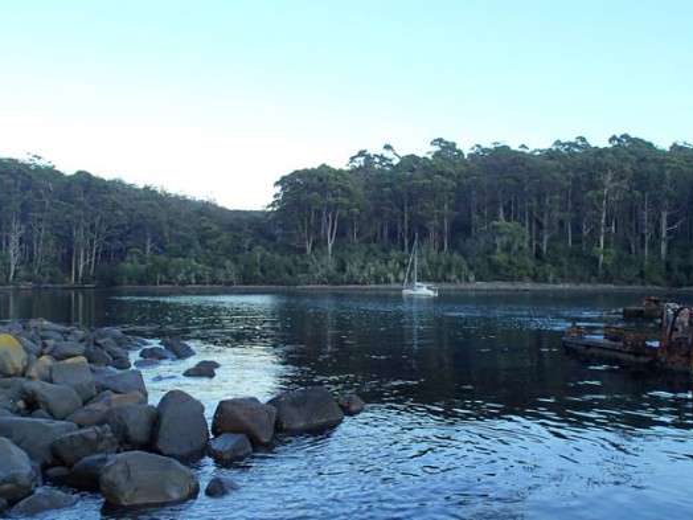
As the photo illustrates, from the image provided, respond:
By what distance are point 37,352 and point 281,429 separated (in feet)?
43.4

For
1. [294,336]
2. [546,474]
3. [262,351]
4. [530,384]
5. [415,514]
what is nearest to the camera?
[415,514]

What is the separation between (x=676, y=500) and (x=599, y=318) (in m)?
38.4

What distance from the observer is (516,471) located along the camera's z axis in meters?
12.7

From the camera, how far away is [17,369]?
17.9 m

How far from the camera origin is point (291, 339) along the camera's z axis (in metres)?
35.3

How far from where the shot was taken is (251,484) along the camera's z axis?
12.0 meters

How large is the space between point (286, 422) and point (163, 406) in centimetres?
311

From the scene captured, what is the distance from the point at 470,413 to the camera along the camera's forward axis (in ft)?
57.7

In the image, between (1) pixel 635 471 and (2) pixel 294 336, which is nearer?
(1) pixel 635 471

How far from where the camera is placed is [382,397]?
19.7 m

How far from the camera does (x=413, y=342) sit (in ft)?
110

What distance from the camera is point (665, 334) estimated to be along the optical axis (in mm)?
25030

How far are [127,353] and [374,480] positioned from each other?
19.6 m

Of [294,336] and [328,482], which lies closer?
[328,482]

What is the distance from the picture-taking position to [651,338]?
26811 mm

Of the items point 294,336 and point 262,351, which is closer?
point 262,351

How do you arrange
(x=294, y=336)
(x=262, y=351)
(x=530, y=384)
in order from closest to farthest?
(x=530, y=384) → (x=262, y=351) → (x=294, y=336)

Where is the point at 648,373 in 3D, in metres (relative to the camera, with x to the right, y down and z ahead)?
(11.07, 4.17, 24.09)

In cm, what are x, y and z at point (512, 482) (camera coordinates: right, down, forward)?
(305, 408, 1207)

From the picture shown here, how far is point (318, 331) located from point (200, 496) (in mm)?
27763

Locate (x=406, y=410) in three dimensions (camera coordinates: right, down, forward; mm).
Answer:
(1644, 4120, 17952)

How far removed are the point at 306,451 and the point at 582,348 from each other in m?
18.8
